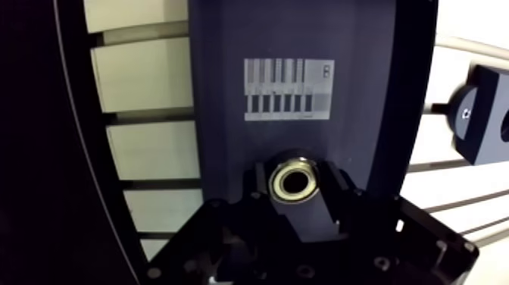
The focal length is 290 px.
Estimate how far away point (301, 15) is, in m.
0.138
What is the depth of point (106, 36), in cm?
15.0
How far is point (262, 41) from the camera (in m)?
0.143
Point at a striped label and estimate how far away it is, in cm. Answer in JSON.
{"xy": [288, 90], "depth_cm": 15.7}
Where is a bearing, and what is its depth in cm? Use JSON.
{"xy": [295, 180], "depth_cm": 17.9}
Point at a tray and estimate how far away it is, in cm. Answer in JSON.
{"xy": [223, 92], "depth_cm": 15.5}
